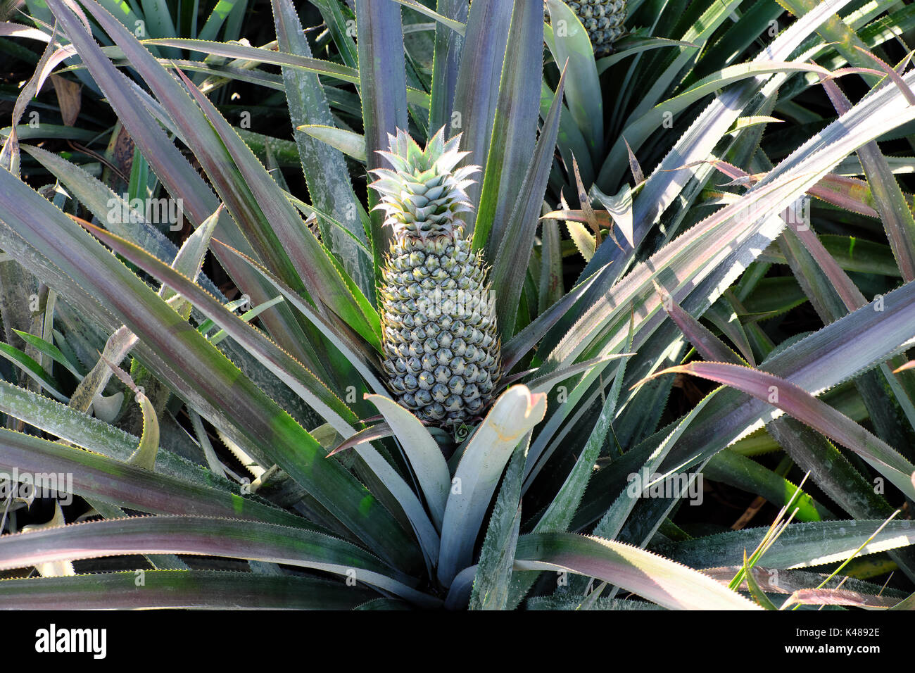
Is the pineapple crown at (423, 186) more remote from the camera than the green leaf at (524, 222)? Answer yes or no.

no

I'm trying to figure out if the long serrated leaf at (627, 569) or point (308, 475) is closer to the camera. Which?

The long serrated leaf at (627, 569) is in front.

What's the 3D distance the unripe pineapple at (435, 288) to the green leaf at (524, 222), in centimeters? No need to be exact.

~16 cm

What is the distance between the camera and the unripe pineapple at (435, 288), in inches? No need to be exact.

About 33 in from the camera.

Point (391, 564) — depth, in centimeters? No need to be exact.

That's 95 cm.

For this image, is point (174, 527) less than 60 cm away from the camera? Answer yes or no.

no

